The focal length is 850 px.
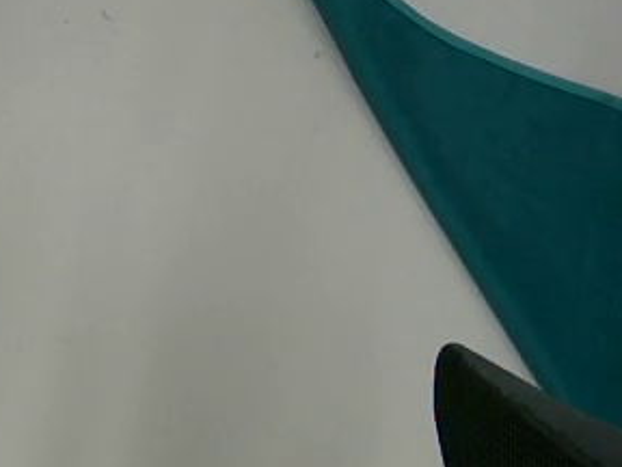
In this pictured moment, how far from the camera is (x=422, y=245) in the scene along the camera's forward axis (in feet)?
1.636

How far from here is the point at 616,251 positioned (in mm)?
541

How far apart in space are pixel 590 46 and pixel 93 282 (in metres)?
0.381

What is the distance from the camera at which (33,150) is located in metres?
0.442

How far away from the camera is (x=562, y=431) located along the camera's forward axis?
0.105m

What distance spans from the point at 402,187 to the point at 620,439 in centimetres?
41.0

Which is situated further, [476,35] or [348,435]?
[476,35]

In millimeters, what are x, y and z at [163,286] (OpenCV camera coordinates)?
(-78, 28, 437)

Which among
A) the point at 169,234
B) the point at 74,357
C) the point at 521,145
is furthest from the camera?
the point at 521,145

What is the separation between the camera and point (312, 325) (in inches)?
17.97

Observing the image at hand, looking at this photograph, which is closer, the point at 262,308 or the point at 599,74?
the point at 262,308

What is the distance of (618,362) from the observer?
50.9 cm

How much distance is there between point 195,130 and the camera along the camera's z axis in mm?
480

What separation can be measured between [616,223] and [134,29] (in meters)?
0.316

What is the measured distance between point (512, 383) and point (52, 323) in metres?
0.326

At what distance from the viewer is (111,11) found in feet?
1.617

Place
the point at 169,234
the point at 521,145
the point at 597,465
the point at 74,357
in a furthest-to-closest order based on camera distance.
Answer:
the point at 521,145 > the point at 169,234 > the point at 74,357 > the point at 597,465

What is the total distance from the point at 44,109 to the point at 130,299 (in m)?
0.119

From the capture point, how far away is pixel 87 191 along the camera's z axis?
443 mm

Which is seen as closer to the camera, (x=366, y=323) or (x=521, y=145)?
(x=366, y=323)

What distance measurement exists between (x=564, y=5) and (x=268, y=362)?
34.5cm

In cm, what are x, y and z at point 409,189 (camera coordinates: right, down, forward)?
(5.6, -2.6, 51.1)

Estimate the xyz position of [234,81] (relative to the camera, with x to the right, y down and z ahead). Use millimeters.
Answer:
(-46, -90, 502)
